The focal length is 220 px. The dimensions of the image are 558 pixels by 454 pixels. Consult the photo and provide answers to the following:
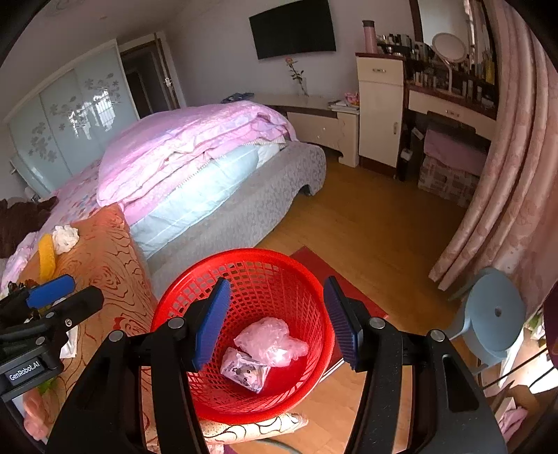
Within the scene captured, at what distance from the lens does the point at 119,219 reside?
0.352 m

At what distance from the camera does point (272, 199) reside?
945 mm

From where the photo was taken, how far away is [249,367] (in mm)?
292

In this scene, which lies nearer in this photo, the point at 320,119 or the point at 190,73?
the point at 320,119

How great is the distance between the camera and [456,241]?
51.6cm

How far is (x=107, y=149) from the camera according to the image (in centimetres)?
101.6

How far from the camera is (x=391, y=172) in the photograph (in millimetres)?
1211

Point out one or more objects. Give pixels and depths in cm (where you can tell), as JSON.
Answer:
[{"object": "wrapper", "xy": [246, 373], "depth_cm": 28.1}, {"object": "basket", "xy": [265, 276], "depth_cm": 28.2}, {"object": "pink bag", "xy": [268, 340], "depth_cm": 29.1}, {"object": "blue stool", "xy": [495, 310]}, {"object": "red mat", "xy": [350, 287], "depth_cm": 39.7}]

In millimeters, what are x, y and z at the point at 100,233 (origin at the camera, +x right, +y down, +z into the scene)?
(-313, 7, 286)

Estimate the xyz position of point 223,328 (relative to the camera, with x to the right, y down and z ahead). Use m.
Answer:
(-0.090, 0.167, 0.329)

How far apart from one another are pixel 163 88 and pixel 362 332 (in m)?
4.051

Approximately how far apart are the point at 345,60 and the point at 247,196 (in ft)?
4.433

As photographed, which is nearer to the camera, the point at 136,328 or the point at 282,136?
the point at 136,328

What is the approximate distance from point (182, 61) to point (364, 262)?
4097 millimetres

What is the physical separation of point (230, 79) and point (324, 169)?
2122 mm

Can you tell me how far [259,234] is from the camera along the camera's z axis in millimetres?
978

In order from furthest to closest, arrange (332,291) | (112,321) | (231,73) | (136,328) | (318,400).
(231,73) > (318,400) > (136,328) > (112,321) > (332,291)

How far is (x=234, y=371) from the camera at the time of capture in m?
0.275
